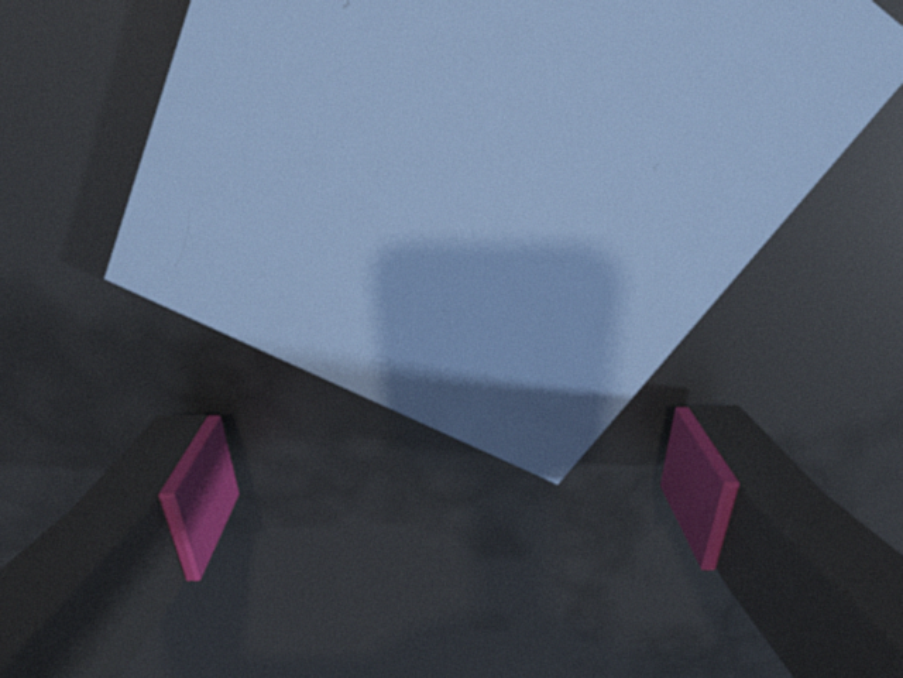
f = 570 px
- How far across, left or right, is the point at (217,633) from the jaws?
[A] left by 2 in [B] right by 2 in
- A
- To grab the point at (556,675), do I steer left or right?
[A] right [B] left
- A
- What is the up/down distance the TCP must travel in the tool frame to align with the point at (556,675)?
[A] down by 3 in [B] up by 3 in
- A
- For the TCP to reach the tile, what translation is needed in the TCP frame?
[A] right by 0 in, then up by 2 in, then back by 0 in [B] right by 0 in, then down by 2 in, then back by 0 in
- A
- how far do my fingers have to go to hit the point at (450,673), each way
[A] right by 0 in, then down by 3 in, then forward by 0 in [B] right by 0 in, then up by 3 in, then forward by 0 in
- A
